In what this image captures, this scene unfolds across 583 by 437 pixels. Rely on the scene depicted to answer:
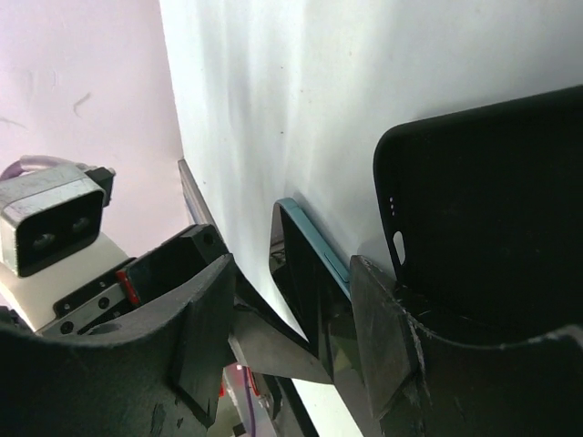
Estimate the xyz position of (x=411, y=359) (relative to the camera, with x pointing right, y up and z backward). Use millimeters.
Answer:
(23, -27, -70)

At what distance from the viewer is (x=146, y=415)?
0.066 meters

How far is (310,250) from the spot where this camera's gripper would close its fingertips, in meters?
0.023

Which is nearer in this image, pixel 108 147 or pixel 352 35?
pixel 352 35

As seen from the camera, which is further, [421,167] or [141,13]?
[141,13]

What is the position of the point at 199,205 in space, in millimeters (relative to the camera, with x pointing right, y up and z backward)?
(-140, 23, -517)

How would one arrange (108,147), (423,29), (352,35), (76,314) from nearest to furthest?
(423,29) → (352,35) → (76,314) → (108,147)

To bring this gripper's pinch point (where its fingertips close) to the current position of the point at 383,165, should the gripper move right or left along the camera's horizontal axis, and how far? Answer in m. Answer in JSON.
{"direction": "right", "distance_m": 0.028}

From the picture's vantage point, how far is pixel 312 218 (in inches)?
7.12

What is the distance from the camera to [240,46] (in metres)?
0.210

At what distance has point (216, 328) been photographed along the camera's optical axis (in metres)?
0.111

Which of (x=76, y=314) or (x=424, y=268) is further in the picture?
(x=76, y=314)

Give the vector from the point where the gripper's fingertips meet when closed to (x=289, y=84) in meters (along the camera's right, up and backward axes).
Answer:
(-0.002, 0.081, -0.017)

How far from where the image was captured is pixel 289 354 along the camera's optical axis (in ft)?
0.687

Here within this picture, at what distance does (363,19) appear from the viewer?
109mm

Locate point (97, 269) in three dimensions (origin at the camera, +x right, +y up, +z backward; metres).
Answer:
(-0.107, -0.026, -0.191)

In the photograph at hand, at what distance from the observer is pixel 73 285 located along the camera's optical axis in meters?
0.181

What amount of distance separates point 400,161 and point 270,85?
109 millimetres

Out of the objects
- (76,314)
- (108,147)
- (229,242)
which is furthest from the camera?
(108,147)

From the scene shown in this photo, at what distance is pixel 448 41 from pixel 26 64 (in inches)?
19.67

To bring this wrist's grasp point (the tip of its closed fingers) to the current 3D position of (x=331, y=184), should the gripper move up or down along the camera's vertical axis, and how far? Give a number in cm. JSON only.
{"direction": "up", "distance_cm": 3.3}

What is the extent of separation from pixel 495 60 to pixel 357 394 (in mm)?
147

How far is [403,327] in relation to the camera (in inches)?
2.98

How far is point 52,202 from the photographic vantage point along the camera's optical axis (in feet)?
0.511

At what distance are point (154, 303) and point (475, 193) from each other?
85 mm

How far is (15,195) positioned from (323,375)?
0.574 ft
